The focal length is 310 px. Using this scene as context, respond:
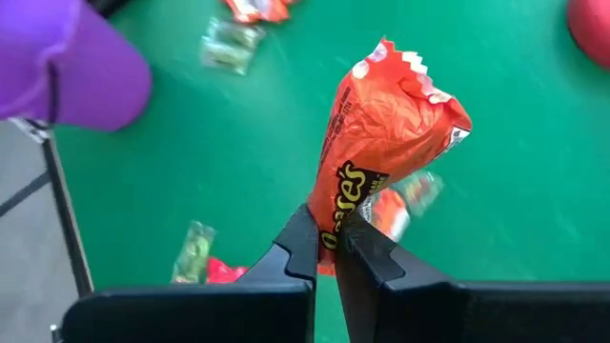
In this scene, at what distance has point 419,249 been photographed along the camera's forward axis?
27.0cm

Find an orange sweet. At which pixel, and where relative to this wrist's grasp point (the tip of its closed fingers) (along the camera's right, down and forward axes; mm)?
(391, 124), offset (10, -29, -35)

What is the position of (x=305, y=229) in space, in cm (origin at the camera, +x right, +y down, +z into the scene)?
(0.0, 1.6, 8.4)

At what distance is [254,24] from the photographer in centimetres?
37.1

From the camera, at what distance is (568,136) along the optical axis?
0.254 metres

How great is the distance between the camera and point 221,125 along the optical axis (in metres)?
0.362

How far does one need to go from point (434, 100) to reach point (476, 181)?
22.5cm

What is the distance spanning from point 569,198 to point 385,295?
27.2cm

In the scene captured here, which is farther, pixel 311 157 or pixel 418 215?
pixel 311 157

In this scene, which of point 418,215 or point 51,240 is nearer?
point 418,215

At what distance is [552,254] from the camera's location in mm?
241

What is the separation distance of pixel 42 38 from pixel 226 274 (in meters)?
0.267

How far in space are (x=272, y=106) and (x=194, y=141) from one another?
0.104m

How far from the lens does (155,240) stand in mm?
356

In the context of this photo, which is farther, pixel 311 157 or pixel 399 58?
pixel 311 157

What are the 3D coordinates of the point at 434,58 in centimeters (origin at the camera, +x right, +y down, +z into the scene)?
(12.7, -10.9, 30.2)

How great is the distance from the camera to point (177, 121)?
383mm

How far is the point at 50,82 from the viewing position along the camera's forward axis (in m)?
0.272
